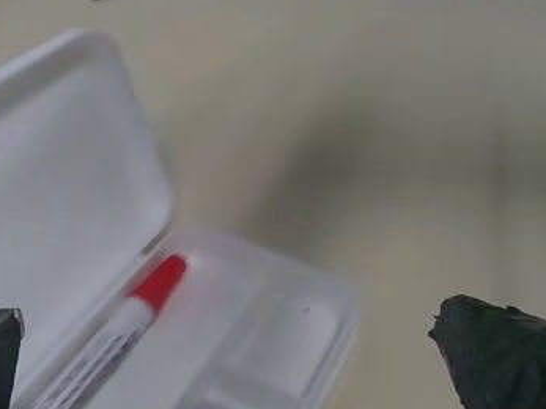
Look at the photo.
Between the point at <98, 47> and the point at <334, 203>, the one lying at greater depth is the point at <334, 203>.
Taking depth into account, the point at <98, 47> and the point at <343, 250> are fourteen centimetres apart.
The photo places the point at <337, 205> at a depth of thirty-one centimetres.
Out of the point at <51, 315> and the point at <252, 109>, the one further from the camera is the point at <252, 109>.
